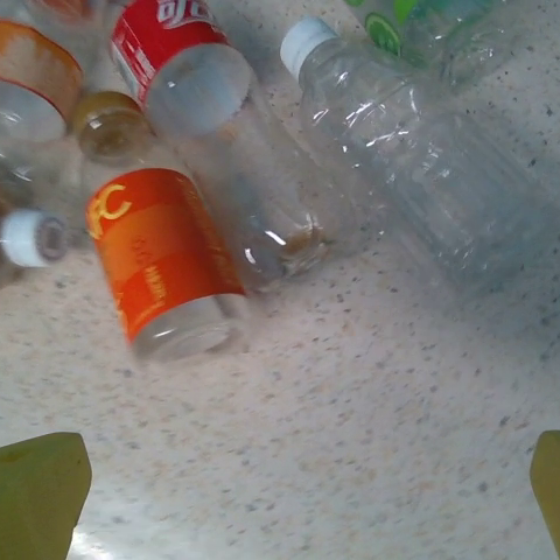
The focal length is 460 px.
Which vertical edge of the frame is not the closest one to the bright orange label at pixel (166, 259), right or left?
right
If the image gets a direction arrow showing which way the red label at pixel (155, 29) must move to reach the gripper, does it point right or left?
right
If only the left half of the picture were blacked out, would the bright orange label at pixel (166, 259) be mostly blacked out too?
yes
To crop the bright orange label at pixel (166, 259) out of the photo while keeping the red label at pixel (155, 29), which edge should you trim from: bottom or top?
bottom
